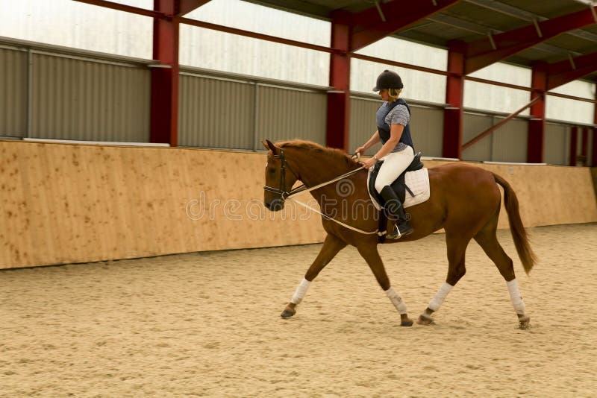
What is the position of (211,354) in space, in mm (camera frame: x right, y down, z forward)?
(-669, 1197, 4699)

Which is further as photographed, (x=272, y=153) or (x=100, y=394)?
(x=272, y=153)

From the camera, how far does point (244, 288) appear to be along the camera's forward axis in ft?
25.0

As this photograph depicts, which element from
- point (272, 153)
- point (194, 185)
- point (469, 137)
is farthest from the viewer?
point (469, 137)

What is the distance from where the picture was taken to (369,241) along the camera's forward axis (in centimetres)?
572

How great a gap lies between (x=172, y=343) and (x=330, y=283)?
3340 mm

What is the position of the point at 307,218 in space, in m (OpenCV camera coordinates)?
(0.18, 0.37, 11.99)

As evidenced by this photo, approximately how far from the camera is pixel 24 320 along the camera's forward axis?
5.71 m

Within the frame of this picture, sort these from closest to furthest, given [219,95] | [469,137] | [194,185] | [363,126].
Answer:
[194,185] → [219,95] → [363,126] → [469,137]

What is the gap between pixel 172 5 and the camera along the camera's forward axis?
35.4ft

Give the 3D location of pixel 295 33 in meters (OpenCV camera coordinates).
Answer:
(-0.07, -3.64, 13.43)

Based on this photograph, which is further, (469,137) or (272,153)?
(469,137)

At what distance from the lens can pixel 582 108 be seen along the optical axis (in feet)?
75.6

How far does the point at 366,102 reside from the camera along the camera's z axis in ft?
50.6

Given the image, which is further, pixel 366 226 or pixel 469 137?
pixel 469 137

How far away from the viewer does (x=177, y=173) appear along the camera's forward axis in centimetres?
995

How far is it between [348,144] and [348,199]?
30.0ft

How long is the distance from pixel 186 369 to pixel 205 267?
15.7 feet

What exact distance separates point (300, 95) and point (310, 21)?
65.0 inches

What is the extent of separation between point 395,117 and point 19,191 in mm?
5251

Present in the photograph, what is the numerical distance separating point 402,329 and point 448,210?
4.10 ft

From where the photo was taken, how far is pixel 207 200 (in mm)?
10250

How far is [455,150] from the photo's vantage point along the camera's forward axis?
17.5m
